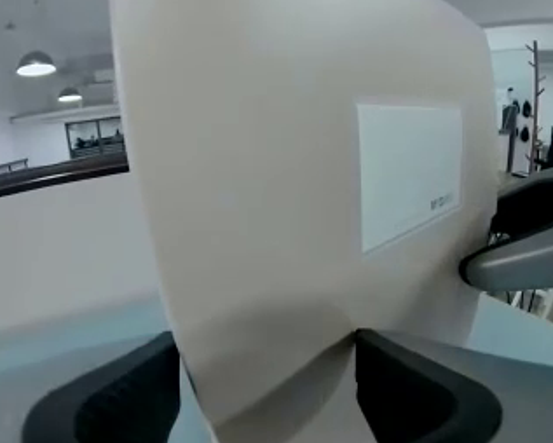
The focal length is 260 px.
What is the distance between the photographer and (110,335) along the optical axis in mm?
361

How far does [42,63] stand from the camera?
223.8 cm

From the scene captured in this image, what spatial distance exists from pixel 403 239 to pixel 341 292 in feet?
0.12

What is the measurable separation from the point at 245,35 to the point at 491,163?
0.496ft

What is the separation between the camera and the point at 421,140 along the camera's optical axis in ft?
0.32

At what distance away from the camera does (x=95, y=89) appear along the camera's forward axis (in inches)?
188.84

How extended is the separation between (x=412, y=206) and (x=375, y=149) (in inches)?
1.28

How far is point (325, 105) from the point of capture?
0.07m

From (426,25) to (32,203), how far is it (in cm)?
52.1

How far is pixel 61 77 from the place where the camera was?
412.0cm

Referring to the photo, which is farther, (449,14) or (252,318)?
(449,14)

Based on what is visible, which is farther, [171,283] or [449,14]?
[449,14]

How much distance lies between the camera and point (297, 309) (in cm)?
8.0

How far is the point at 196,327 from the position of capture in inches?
2.55

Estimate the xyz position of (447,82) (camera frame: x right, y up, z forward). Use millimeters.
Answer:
(80, 63, 100)

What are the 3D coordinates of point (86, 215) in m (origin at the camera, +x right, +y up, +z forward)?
(-0.320, 0.006, 0.382)

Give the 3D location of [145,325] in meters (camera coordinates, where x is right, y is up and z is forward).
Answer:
(-0.213, -0.174, 0.391)

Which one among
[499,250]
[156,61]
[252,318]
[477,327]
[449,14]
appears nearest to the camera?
[156,61]

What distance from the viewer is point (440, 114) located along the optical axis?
3.95 inches

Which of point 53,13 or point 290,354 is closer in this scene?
point 290,354

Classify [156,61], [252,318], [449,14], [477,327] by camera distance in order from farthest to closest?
1. [477,327]
2. [449,14]
3. [252,318]
4. [156,61]

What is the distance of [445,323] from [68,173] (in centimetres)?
50.7

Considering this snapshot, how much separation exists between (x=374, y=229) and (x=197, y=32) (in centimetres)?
8.3
